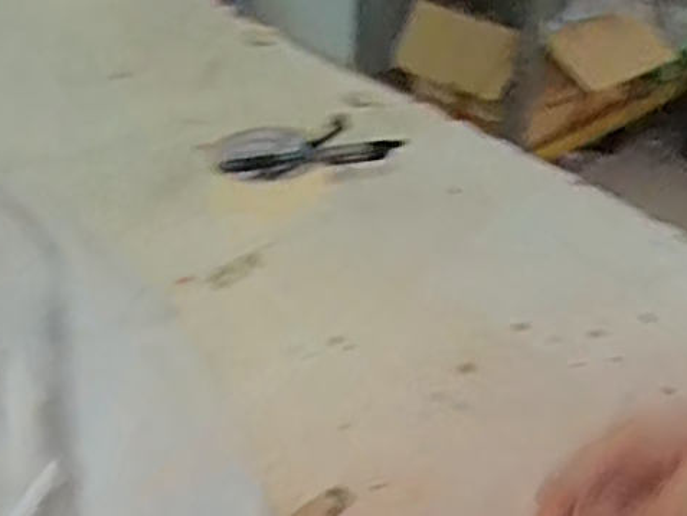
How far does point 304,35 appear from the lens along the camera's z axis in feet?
6.904

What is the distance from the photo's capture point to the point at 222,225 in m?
0.608

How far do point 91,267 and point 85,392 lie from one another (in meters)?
0.125

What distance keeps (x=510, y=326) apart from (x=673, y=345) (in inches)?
3.89

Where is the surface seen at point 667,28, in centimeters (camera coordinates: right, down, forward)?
(71.2, -50.5, 189.9)

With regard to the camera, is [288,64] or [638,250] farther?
[288,64]

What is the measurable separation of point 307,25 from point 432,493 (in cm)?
178.2

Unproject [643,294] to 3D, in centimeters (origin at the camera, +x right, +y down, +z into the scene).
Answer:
(19.6, 2.4, 56.6)

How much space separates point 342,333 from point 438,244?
0.122 meters

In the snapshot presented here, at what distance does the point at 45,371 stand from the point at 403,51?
162.9 centimetres

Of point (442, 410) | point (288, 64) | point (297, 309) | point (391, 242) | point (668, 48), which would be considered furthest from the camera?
point (668, 48)

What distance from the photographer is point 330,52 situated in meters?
2.123

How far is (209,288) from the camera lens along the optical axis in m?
0.563

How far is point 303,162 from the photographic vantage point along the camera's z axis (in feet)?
2.125

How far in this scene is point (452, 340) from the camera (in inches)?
21.05

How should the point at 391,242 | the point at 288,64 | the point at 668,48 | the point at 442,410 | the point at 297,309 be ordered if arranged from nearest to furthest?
1. the point at 442,410
2. the point at 297,309
3. the point at 391,242
4. the point at 288,64
5. the point at 668,48

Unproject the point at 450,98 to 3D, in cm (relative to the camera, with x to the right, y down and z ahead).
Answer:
(23.4, -34.9, 191.4)

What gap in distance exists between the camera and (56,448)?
0.433 metres

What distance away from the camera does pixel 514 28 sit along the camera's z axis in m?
1.603

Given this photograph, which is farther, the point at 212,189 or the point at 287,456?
the point at 212,189

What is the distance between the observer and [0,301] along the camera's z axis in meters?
0.512

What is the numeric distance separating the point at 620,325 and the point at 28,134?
519 mm

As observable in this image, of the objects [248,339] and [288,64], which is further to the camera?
[288,64]
